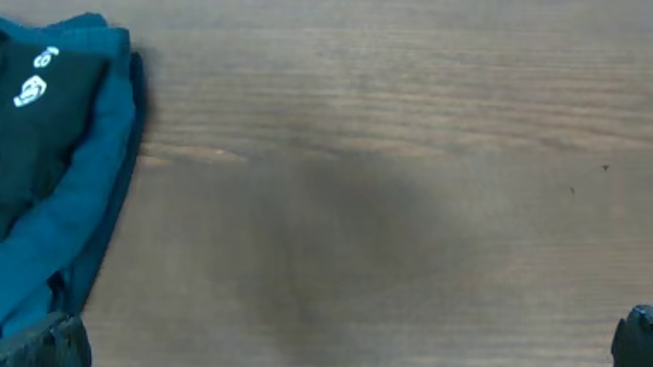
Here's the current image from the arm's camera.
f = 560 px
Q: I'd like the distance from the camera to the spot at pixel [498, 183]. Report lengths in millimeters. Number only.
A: 439
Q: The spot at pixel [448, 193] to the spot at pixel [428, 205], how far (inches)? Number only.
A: 0.8
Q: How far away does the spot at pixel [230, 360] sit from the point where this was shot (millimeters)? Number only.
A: 381
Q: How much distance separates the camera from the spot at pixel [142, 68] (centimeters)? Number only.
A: 48.5
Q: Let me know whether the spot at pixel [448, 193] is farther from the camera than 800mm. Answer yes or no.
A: No.
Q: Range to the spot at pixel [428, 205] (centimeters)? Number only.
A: 43.1
